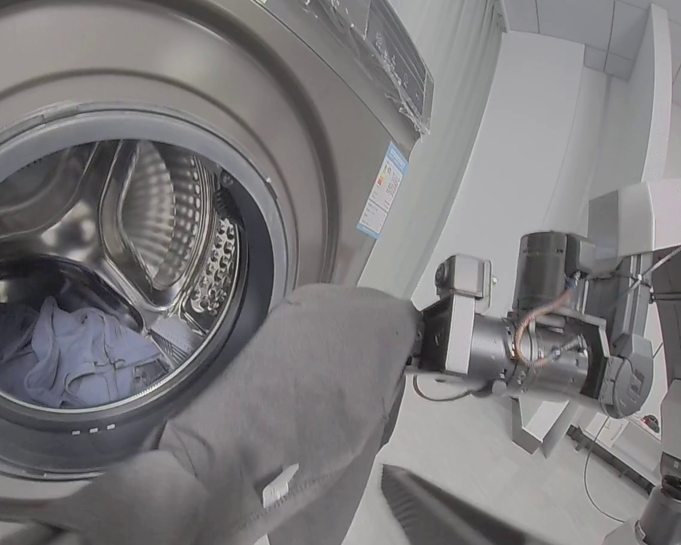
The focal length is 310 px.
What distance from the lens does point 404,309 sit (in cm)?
21.4

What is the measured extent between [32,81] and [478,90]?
269.4 centimetres

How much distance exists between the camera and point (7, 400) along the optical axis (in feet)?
0.525

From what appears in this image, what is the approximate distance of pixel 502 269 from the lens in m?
2.282

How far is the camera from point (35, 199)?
0.275m

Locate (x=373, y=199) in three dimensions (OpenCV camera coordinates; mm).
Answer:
(41, -87, 377)

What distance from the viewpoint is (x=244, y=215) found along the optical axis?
27.2cm

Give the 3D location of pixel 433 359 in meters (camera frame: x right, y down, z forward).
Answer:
(0.058, 0.051, 0.187)

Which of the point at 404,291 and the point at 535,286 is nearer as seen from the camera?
the point at 535,286

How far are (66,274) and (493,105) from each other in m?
2.962

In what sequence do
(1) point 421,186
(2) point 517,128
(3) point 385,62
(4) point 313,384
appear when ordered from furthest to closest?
(2) point 517,128, (1) point 421,186, (3) point 385,62, (4) point 313,384

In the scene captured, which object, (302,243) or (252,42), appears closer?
(252,42)

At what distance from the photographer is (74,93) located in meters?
0.115

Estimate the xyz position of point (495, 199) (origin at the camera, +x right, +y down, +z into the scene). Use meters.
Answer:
(1.185, -0.559, 2.333)

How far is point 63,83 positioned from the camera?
10.8 centimetres

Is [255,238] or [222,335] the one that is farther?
[222,335]

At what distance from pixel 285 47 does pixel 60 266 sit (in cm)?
41.5

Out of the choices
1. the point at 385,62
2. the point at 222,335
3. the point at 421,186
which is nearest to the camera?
the point at 385,62

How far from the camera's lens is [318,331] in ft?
0.628

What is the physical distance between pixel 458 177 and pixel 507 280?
0.834 meters

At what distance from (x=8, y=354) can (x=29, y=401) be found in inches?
3.05

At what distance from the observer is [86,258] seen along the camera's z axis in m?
0.357

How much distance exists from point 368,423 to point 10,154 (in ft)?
0.789
